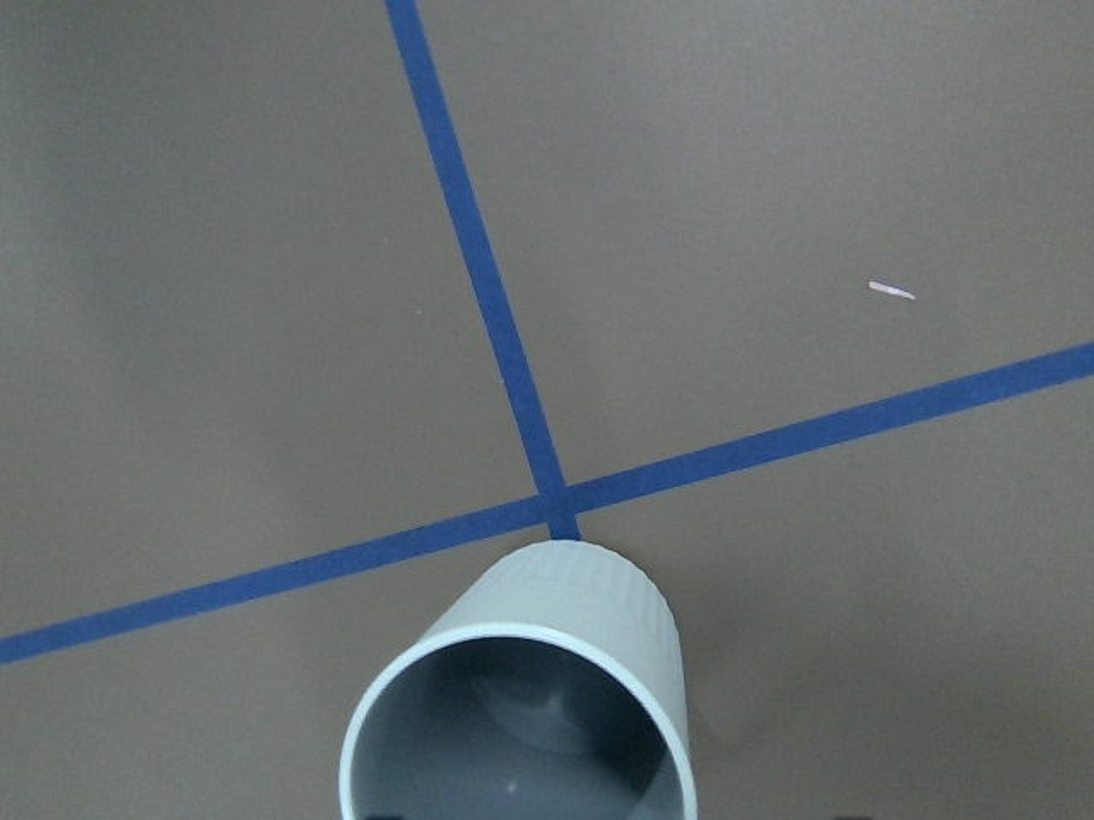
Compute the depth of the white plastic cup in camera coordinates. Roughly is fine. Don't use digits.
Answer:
Twenty-seven centimetres
